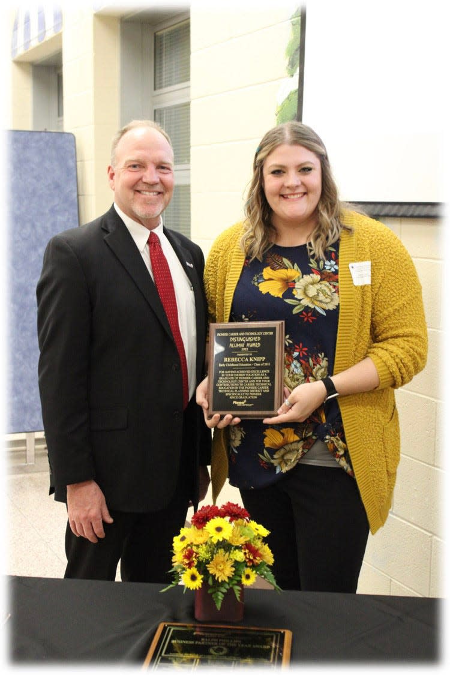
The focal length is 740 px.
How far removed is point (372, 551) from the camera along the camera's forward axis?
2.66m

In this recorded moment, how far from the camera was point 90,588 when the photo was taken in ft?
4.91

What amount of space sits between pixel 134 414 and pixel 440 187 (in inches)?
44.0

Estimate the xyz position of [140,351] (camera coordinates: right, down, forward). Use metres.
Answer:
(-0.22, 0.04, 1.95)

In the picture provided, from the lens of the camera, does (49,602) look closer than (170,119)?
Yes

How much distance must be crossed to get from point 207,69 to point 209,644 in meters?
2.87

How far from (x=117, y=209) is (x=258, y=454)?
79 centimetres

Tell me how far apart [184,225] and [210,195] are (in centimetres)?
106

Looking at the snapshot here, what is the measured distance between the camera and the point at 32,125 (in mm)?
7238

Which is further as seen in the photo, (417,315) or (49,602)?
(417,315)

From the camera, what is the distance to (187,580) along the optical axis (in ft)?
4.38

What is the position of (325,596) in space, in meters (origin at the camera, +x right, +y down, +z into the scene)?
(0.20, 0.51, 1.46)

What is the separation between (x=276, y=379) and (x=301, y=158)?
1.92 ft

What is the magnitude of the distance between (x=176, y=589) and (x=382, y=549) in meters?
1.33

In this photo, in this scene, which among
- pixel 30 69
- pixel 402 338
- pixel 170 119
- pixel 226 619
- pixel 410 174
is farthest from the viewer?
pixel 30 69

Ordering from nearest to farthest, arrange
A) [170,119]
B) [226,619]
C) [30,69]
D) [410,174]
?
[226,619] < [410,174] < [170,119] < [30,69]

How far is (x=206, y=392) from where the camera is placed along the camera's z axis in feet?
6.61

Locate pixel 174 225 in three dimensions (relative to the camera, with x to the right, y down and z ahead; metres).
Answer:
(-0.32, -0.71, 4.73)

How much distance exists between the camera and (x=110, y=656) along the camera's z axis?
125 centimetres

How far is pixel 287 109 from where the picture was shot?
2.93 m

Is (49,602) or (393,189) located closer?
(49,602)

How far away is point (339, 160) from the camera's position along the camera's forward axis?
262 centimetres

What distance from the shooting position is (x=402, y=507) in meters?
2.50
